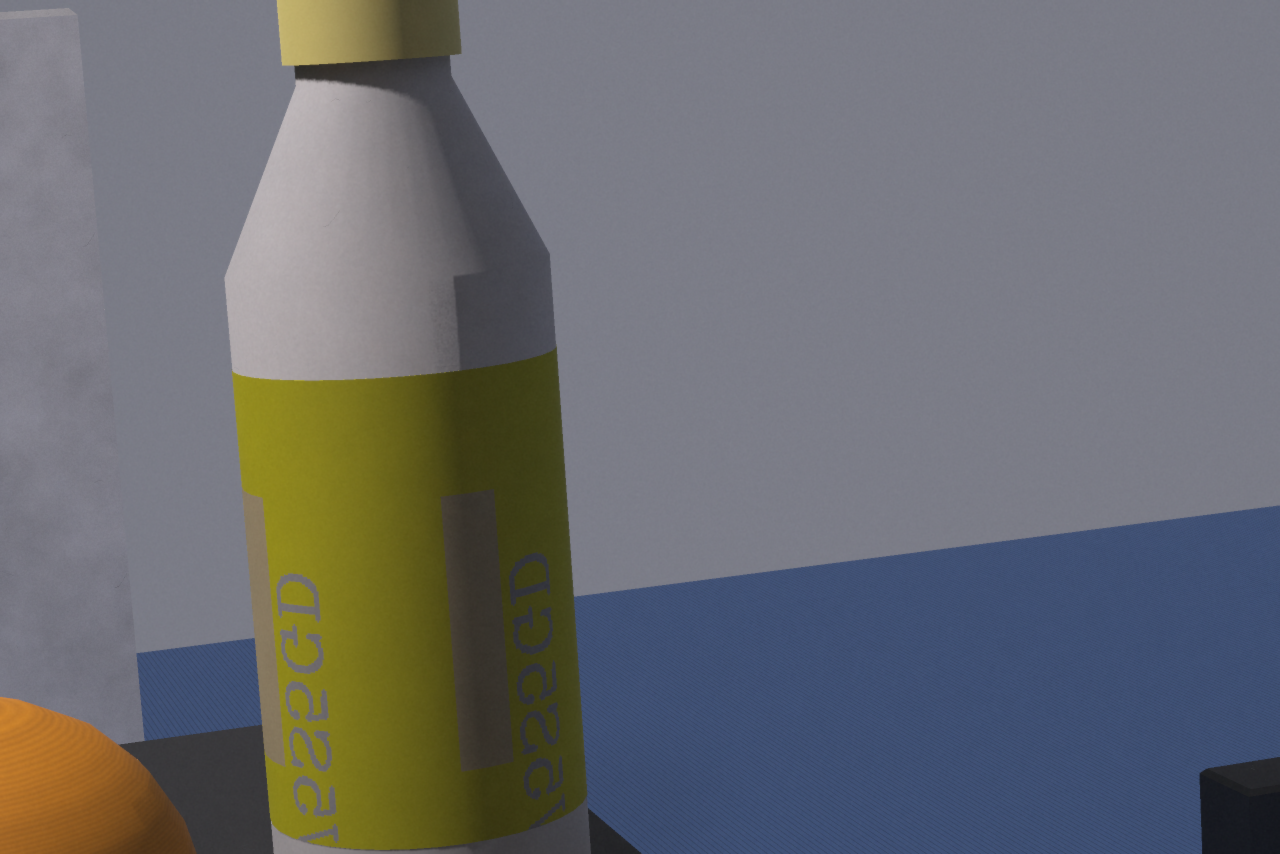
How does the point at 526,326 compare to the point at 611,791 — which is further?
the point at 611,791

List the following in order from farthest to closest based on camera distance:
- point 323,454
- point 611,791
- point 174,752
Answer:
point 611,791, point 174,752, point 323,454

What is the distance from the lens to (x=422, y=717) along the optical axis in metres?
0.465

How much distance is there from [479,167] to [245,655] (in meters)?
4.410

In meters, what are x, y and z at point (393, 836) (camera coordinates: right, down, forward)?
(-0.040, 0.067, 0.468)

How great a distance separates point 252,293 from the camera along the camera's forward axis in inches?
18.27

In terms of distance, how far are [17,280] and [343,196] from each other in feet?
3.699

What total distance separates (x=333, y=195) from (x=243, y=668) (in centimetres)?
432.1

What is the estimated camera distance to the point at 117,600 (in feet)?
5.203

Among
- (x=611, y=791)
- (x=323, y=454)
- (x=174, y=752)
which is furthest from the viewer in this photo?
(x=611, y=791)

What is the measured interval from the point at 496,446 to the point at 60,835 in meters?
0.128

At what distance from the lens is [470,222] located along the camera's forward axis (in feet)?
1.517

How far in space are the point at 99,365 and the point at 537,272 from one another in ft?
3.709

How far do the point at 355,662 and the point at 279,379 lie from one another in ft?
0.156

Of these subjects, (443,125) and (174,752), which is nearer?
(443,125)

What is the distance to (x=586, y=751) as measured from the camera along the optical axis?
4054 millimetres

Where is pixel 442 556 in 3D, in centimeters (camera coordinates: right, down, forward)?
(-3.2, 2.1, 46.2)

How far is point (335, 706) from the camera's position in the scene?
0.467 m

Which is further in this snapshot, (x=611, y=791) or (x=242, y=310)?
(x=611, y=791)

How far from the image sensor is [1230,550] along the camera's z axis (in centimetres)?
515.0

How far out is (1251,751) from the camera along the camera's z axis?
3.835 meters

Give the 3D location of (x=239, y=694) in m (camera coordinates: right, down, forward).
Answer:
(-0.637, 0.425, 4.534)

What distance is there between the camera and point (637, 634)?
4.779 meters
